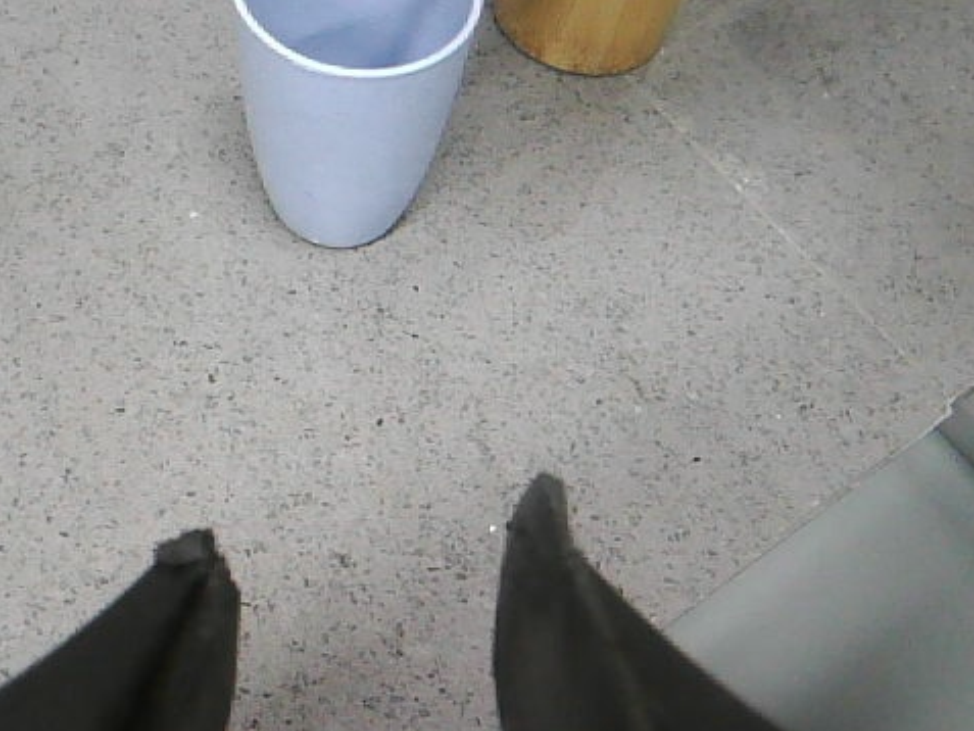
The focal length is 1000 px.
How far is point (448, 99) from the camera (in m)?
0.328
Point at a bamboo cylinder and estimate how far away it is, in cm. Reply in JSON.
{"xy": [587, 3], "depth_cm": 41.7}
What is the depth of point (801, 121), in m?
0.450
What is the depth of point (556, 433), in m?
0.362
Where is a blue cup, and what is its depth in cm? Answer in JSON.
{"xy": [337, 127], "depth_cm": 31.3}
